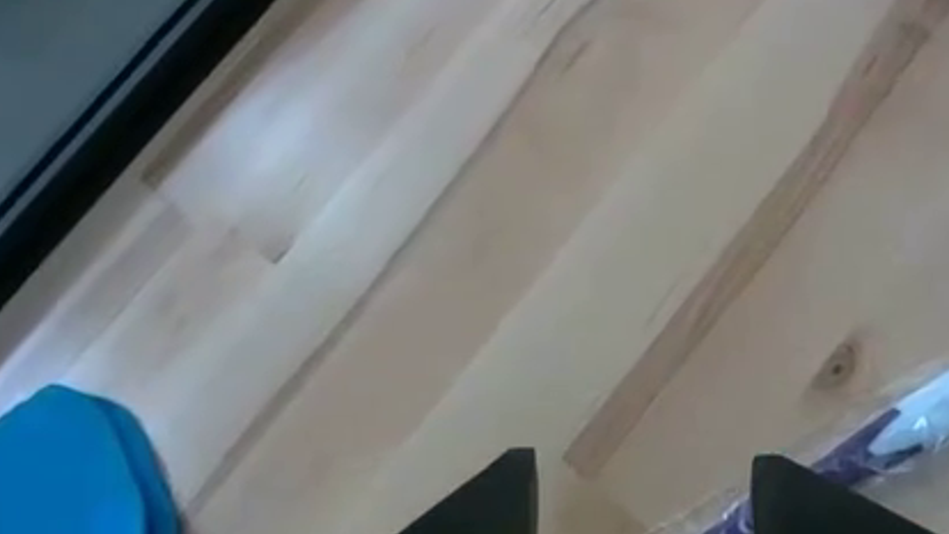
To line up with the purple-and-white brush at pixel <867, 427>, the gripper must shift right.
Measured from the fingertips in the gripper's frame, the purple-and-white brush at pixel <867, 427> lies 2.5 inches to the right, 1.1 inches down and 2.9 inches forward.
